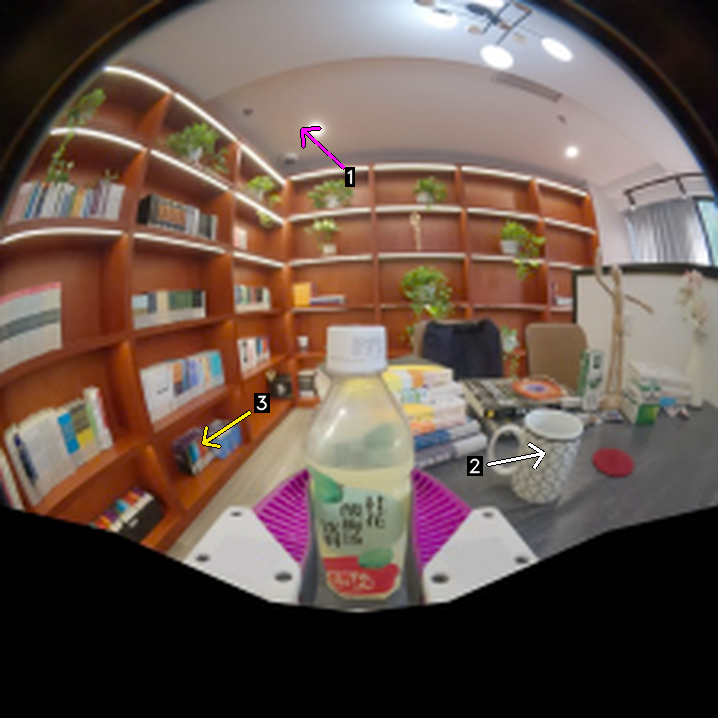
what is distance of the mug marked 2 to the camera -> roughly 236 millimeters
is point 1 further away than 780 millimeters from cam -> yep
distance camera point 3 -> roughly 1431 millimeters
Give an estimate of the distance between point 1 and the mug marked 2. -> roughly 2524 millimeters
